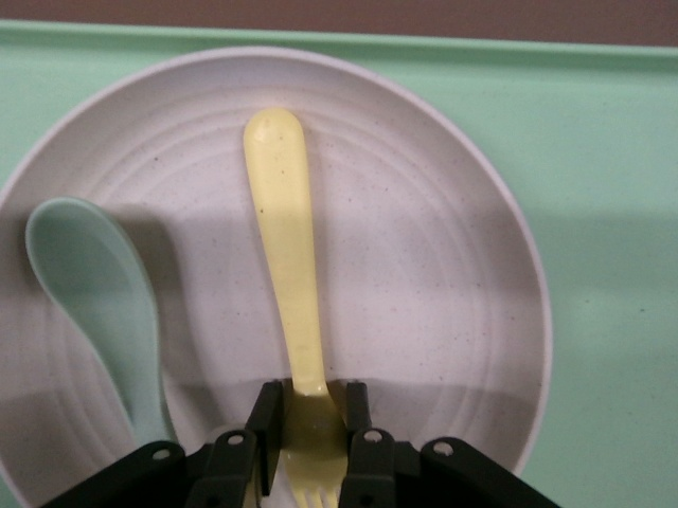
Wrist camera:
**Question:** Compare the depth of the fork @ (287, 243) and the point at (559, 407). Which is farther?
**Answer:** It would be the point at (559, 407).

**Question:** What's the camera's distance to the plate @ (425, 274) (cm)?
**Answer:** 16.0 cm or so.

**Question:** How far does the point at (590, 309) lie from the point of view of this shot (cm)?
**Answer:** I'd estimate 16.2 cm.

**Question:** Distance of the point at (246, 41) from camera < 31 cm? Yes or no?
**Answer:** Yes

